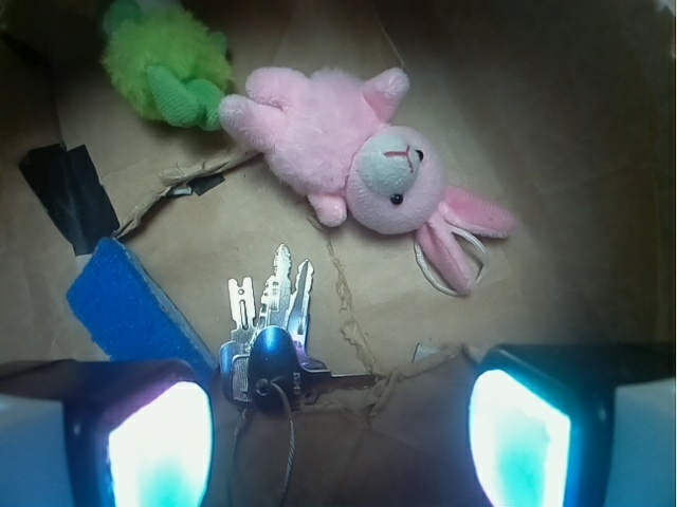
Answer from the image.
How far from the camera would you say the spot at <386, 112> is (inches)? Answer: 4.5
How far from the camera would you say the spot at <209, 244> is (inches)? Answer: 5.8
How far from the camera would you say the spot at <238, 180> is (inches)? Answer: 5.8
How far from the camera would you say the spot at <134, 55> is (inches)? Answer: 4.5
How far from the camera would you say the spot at <123, 323> is (inches)? Answer: 5.1
